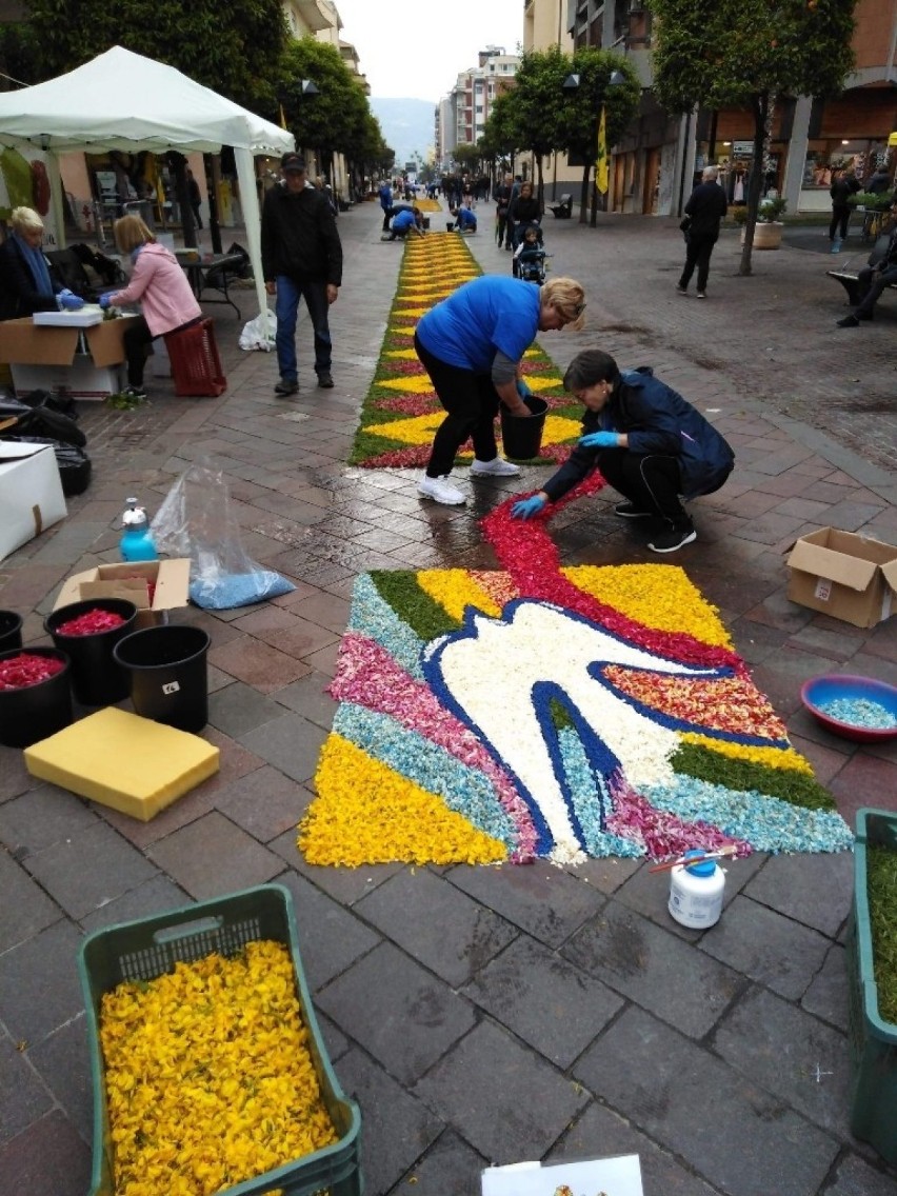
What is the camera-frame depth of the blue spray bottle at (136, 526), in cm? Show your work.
Edges: (127, 498), (142, 562)
Real span across the view ≈ 31.4 cm
Span in pixels = sqrt((142 - 127)^2 + (562 - 498)^2) = 66 px
Focal length ≈ 850 px
Distance = focal length * real span / span in pixels = 850 * 31.4 / 66 = 404.4 cm
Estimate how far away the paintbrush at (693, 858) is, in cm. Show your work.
Edges: (650, 868), (737, 851)
Real span across the view ≈ 26.6 cm
Span in pixels = sqrt((737 - 650)^2 + (868 - 851)^2) = 89 px
Distance = focal length * real span / span in pixels = 850 * 26.6 / 89 = 254.0 cm
